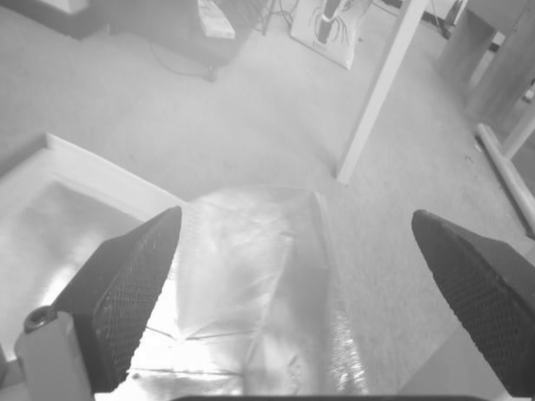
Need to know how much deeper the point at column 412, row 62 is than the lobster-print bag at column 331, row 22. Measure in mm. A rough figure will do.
approx. 406 millimetres
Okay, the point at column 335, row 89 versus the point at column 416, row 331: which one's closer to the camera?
the point at column 416, row 331
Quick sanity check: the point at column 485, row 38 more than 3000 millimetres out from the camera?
nope
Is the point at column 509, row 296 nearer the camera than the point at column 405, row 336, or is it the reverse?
the point at column 509, row 296
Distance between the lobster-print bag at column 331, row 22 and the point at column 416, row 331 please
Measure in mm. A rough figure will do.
approx. 938 millimetres
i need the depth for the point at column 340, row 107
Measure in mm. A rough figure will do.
approx. 977 millimetres
